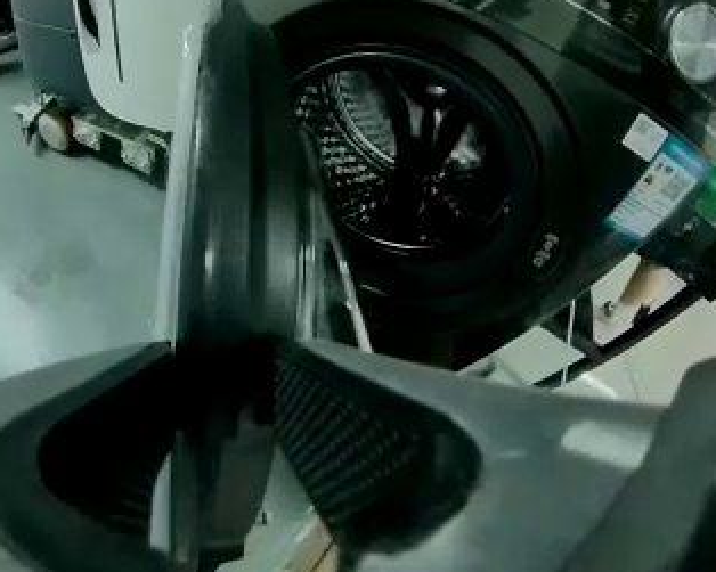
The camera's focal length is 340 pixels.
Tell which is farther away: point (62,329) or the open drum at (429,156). The open drum at (429,156)
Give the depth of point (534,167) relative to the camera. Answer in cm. 35.6 centimetres
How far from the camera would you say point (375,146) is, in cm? 82.8 centimetres
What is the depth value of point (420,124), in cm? 75.9 centimetres
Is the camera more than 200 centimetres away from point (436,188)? No
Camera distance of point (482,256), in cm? 46.3 centimetres
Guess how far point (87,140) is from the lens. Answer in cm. 68.6 centimetres
